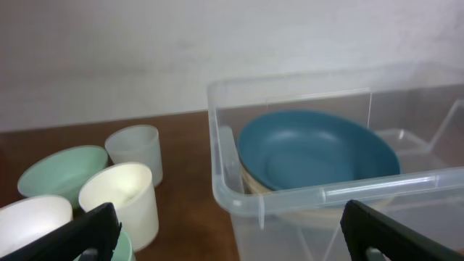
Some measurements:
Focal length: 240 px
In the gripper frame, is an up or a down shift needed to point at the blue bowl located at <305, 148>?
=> down
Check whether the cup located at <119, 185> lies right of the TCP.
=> no
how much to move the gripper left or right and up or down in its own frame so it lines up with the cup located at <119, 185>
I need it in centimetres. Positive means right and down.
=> -14.1, 11.9
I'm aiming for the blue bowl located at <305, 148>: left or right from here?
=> right
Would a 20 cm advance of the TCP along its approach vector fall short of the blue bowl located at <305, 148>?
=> yes
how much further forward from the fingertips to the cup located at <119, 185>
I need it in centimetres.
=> 16.2
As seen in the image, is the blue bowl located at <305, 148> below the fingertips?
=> no
